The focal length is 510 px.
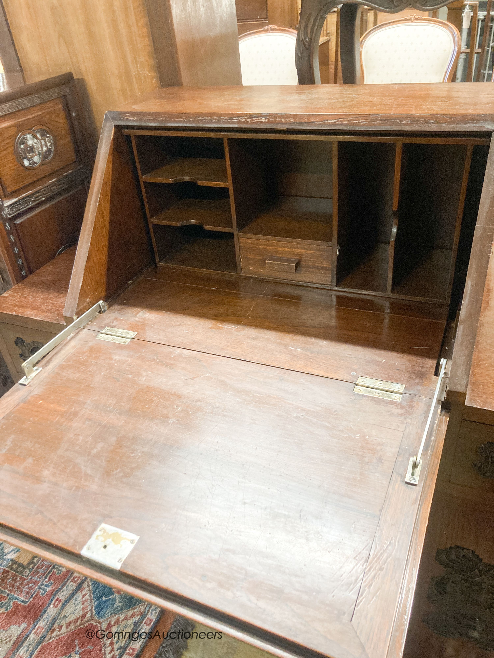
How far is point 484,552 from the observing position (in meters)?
1.10

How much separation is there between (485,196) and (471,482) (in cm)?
55

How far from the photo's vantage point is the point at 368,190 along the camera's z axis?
141cm

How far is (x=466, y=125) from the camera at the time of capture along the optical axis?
96 centimetres

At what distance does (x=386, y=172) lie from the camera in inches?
54.3

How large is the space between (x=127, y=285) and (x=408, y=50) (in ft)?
7.75

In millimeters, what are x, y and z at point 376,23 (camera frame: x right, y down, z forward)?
(1223, -2883, 4824)

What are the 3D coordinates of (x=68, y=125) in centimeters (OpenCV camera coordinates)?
(-62, -71, 178)

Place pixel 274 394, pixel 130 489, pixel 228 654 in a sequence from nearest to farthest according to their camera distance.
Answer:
pixel 130 489, pixel 274 394, pixel 228 654

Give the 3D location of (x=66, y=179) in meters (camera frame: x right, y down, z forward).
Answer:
(-0.64, -0.53, 1.81)

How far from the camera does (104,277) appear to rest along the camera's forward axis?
4.41 feet

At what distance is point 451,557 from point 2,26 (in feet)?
6.80

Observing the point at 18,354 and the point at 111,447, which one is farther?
the point at 18,354

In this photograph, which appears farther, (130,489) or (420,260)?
(420,260)

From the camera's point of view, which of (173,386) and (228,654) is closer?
(173,386)

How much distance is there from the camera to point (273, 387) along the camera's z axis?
1020 millimetres

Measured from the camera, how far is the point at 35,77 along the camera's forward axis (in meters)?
1.77

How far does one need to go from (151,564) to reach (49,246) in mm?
1359

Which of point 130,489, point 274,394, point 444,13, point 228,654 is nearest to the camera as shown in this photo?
point 130,489

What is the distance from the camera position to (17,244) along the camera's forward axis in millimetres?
1668

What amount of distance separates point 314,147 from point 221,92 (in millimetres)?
299

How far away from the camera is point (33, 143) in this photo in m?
1.65

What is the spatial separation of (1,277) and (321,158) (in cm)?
110
